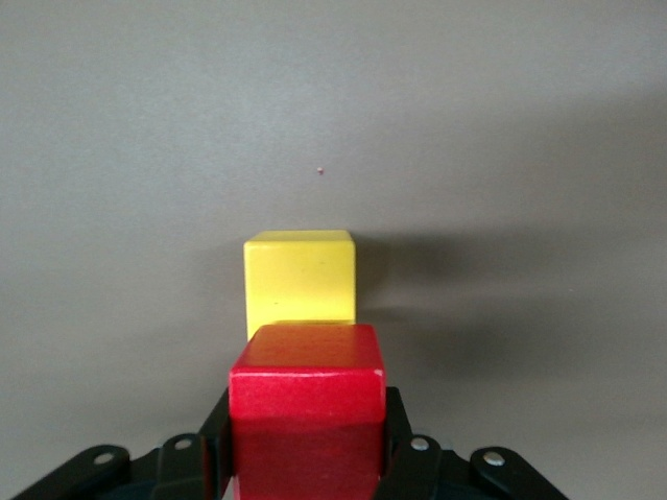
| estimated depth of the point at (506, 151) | 212 mm |
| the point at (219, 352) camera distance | 229 mm |
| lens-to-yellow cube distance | 173 mm |
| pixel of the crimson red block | (307, 412) |
